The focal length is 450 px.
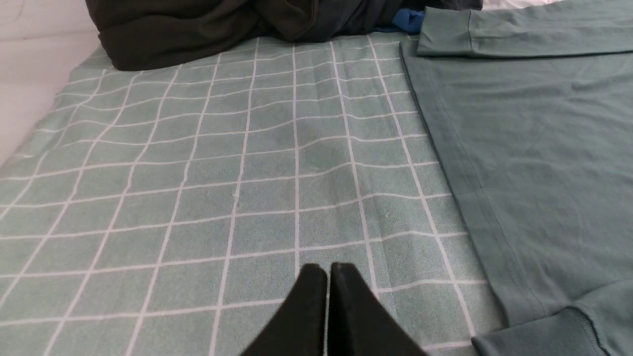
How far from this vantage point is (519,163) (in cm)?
34.1

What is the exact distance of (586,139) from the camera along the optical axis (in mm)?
355

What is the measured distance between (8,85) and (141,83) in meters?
0.20

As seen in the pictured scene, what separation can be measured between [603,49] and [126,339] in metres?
0.51

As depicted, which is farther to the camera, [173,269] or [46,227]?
[46,227]

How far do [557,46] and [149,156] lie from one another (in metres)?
0.43

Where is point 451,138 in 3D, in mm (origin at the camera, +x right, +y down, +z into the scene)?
(111, -38, 375)

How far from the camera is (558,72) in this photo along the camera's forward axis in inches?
17.20

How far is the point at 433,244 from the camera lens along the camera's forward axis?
0.29 m

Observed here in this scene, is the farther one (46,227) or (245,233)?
(46,227)

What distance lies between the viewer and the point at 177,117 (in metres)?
0.46

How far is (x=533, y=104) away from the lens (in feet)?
1.31

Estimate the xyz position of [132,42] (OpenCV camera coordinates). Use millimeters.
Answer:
(-226, -172, 545)

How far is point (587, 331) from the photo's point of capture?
0.23m

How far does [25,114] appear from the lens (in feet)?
1.67

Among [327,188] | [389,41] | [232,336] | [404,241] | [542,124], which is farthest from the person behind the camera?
[389,41]

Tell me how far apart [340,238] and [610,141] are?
22.9 centimetres

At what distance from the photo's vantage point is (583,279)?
0.26 metres

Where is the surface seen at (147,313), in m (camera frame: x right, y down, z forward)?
(-0.104, 0.079, 0.272)

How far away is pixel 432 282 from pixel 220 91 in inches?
12.91

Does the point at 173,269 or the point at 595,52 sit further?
the point at 595,52

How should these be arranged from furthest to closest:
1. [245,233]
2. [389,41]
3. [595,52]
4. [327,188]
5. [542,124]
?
[389,41], [595,52], [542,124], [327,188], [245,233]

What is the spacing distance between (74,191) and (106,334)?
16.1 cm
